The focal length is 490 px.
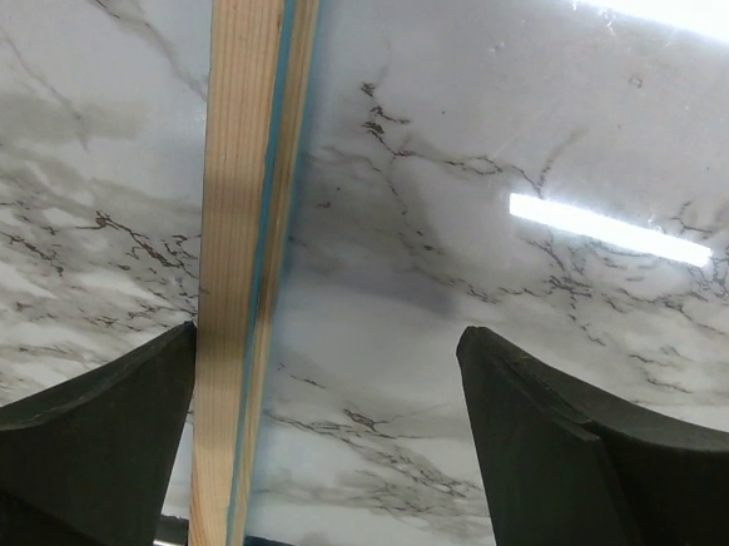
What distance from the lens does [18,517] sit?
0.065 m

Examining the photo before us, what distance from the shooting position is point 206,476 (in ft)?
0.538

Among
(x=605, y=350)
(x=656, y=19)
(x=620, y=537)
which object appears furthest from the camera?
(x=605, y=350)

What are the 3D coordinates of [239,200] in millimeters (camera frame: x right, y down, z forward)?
(-31, -18, 122)

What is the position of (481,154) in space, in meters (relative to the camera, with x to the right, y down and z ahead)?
(0.032, -0.032, 0.134)

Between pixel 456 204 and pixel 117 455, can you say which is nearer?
pixel 117 455

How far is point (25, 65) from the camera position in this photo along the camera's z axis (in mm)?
129

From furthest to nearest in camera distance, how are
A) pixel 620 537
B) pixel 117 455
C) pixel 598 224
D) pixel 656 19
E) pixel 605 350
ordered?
1. pixel 605 350
2. pixel 598 224
3. pixel 656 19
4. pixel 117 455
5. pixel 620 537

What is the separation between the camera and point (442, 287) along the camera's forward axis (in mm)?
157

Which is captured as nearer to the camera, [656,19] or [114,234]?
[656,19]

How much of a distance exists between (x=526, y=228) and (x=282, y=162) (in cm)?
7.3

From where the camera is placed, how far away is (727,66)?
119 millimetres

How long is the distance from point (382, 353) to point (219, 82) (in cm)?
10.3

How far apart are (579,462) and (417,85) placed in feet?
0.308

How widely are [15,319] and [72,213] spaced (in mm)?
58

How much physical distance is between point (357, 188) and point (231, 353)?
0.197 ft

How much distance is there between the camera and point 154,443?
0.364 ft

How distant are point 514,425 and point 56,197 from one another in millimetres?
146

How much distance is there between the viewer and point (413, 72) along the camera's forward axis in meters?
0.124

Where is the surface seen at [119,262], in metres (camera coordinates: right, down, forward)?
(-0.081, -0.004, 0.160)

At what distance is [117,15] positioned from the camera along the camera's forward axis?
0.121 meters

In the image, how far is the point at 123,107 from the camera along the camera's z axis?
133mm
